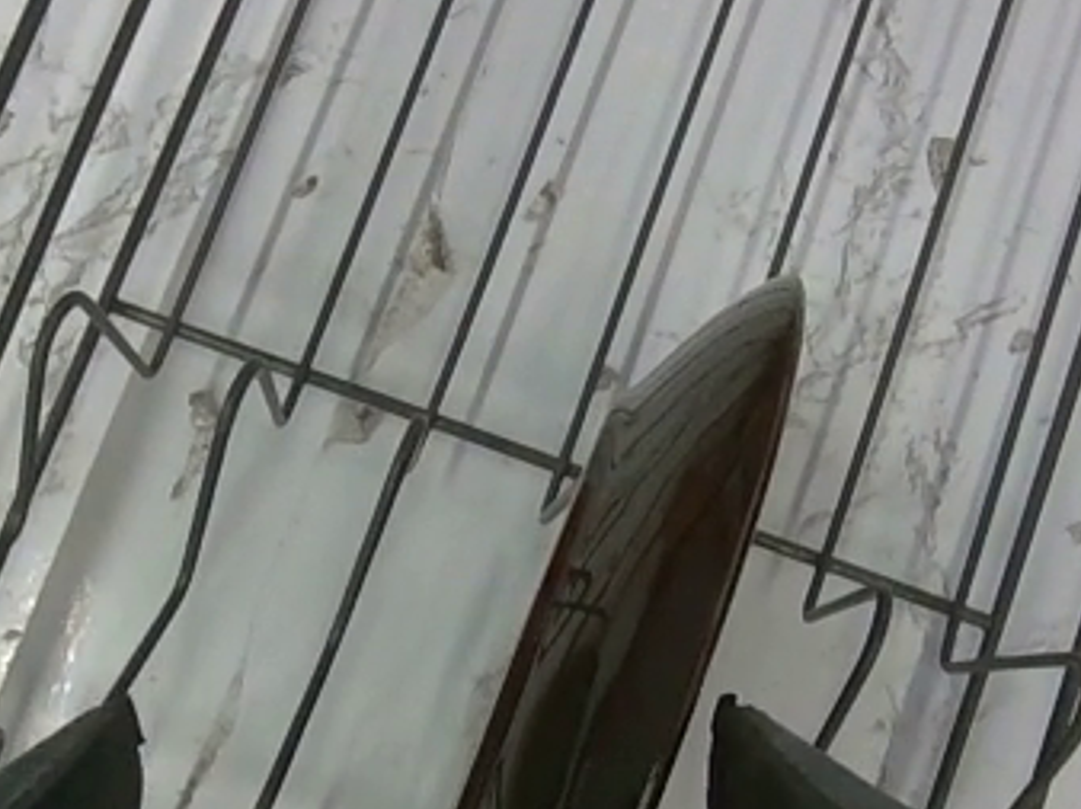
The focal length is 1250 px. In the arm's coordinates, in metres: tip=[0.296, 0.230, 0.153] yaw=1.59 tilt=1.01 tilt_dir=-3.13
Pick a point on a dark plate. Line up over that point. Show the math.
Dark plate: at (590, 717)
Going straight down, the gripper lands at: (424, 743)
Offset right in the image ≈ 0.019 m
Offset up in the image ≈ 0.002 m
Image right, in the arm's axes = (cos(yaw), sin(yaw)) = (cos(1.59), sin(1.59)) = (-0.019, 1.000)
Image up, in the arm's axes = (-sin(yaw), cos(yaw)) = (-1.000, -0.019)
Move = offset right × image right + offset up × image up = 0.019 × (-0.019, 1.000) + 0.002 × (-1.000, -0.019) = (-0.002, 0.019) m
Target = tip + move = (0.296, 0.230) + (-0.002, 0.019) = (0.294, 0.249) m
Distance to move = √((-0.002)² + 0.019²) = 0.019 m
Lined up already (within 0.02 m)? 0.019 < 0.02, so yes
